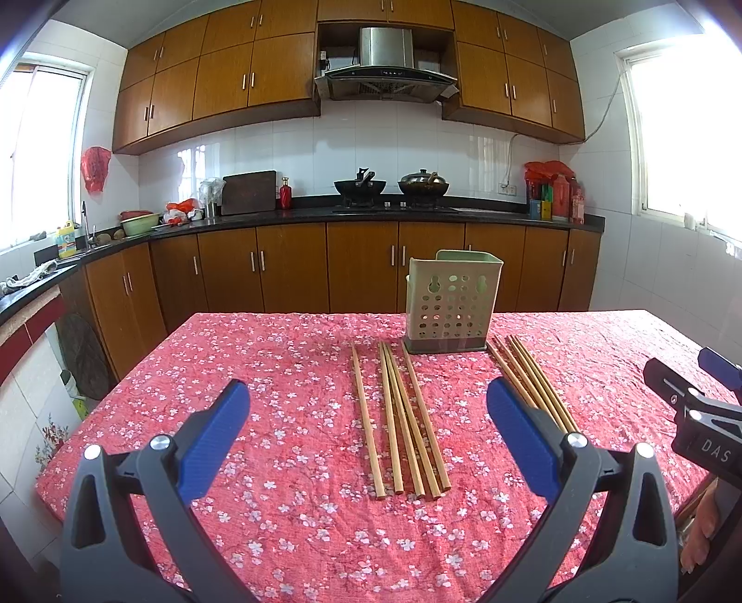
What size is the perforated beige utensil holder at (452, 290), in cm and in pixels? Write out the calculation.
Real size ≈ 15.3 cm
Edges: (451, 351), (455, 250)
Size in the image = √((455 - 451)² + (351 - 250)²) = 101 px
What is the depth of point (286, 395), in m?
0.317
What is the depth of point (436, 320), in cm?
39.4
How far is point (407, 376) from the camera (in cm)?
36.0
